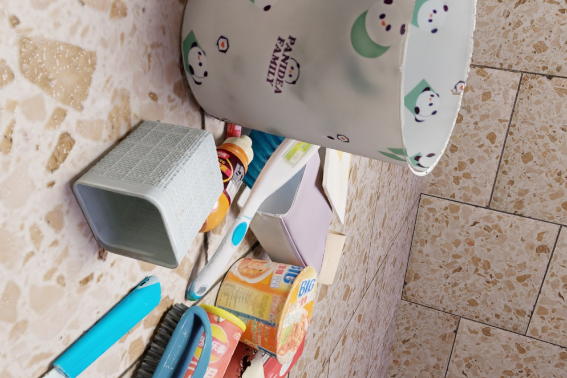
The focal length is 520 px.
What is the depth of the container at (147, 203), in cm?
49.6
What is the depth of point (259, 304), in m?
0.743
